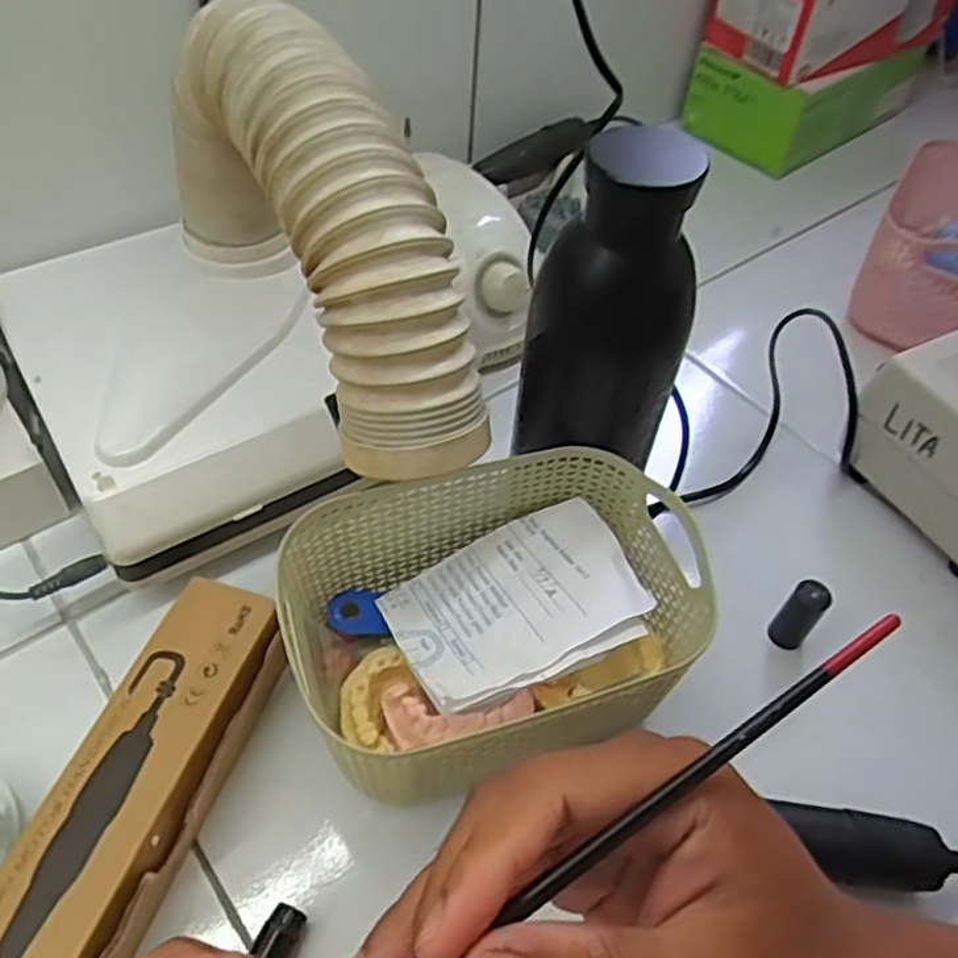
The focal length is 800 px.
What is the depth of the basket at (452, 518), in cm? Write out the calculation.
Opposite edges: (292, 673), (708, 558)
Physical span: about 19.1 cm
Span in pixels = sqrt((708 - 292)^2 + (673 - 558)^2) = 432 px
Depth = focal length * physical span / span in pixels = 800 * 19.1 / 432 = 35.4 cm
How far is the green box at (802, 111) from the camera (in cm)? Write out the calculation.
Opposite edges: (684, 101), (904, 105)
Physical span: about 20.7 cm
Span in pixels = sqrt((904 - 684)^2 + (105 - 101)^2) = 220 px
Depth = focal length * physical span / span in pixels = 800 * 20.7 / 220 = 75.3 cm
